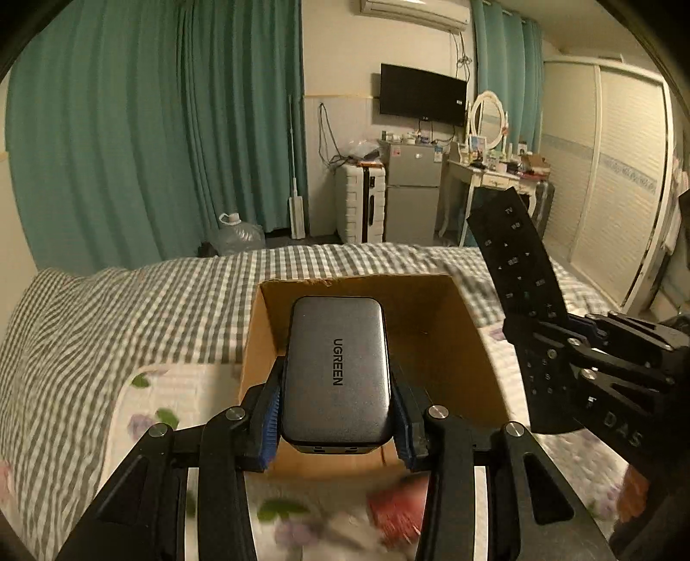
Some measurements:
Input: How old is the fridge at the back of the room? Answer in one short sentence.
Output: I can't tell the fridge's age from the photo.
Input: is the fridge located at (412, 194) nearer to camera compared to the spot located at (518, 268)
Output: No.
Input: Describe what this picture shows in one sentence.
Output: A black gripper holds a grey UGREEN block in front of an open cardboard box on a bed, in a room with green curtains, a fridge, a wall-mounted TV and a dressing table.
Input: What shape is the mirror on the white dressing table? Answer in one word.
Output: Oval
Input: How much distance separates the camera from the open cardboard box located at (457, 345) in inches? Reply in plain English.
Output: Roughly 10.6 in from the viewpoint.
